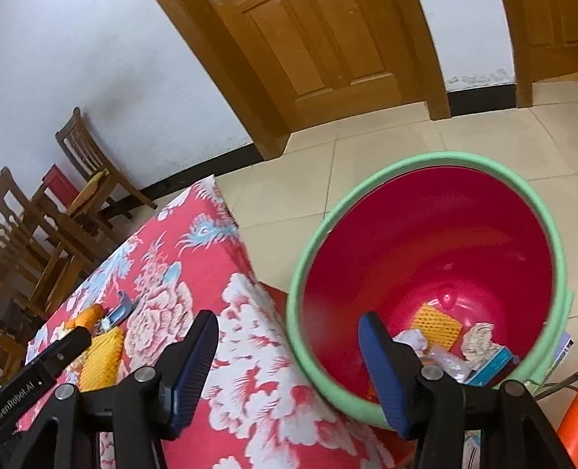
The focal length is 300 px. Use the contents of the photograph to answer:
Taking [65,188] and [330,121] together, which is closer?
[330,121]

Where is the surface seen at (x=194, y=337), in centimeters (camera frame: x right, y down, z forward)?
(-3.3, 3.5, 9.4)

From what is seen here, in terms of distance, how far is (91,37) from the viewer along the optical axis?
1.054m

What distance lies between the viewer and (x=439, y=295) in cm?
41.3

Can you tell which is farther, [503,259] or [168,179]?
[168,179]

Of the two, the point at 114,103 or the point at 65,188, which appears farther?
the point at 65,188

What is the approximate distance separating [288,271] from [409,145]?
72.2 centimetres

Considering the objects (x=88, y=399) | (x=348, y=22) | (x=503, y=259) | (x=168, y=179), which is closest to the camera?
(x=88, y=399)

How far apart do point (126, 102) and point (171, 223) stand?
56.84 inches

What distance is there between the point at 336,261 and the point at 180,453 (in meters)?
0.246

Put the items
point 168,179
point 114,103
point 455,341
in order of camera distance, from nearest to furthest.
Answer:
point 455,341
point 114,103
point 168,179

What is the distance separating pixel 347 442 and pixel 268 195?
125.6 centimetres

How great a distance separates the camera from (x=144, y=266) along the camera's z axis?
37.7cm

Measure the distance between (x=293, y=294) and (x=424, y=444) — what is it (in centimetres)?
21.9

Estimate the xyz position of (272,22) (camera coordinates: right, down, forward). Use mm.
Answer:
(-78, -1014, 1141)

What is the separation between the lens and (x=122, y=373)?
260 mm

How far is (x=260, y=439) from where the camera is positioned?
16.2 centimetres

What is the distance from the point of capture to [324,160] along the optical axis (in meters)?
1.335

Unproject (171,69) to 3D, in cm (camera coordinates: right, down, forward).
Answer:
(-58.5, -82.5, 121.6)

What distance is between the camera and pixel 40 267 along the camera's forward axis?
91.9 centimetres

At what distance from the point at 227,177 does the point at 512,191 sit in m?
1.606

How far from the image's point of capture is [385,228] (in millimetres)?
329

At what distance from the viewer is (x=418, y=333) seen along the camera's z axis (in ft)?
1.150
